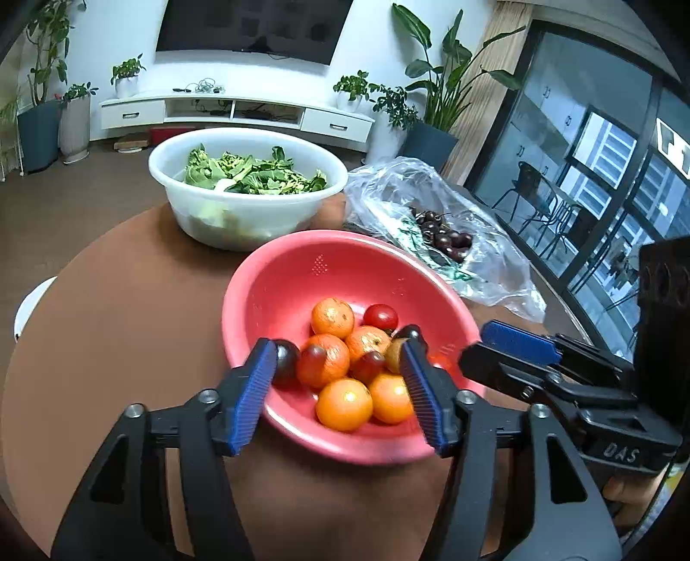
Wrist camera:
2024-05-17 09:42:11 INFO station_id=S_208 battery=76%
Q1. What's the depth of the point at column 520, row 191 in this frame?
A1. 89.5 inches

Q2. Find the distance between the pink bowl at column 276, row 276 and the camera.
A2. 8.1 inches

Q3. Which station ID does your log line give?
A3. S_208

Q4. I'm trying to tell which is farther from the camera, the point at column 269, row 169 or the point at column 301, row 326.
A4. the point at column 269, row 169

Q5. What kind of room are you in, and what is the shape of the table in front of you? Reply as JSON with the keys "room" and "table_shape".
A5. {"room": "living room", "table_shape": "round"}

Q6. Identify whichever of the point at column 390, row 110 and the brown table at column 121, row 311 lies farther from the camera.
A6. the point at column 390, row 110

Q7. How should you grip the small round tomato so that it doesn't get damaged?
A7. Gently, with light, even pressure

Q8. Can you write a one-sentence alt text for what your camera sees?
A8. A gripper reaches toward a bowl of oranges and other small produce on a table, with a bowl of leafy greens and a plastic bag behind it.

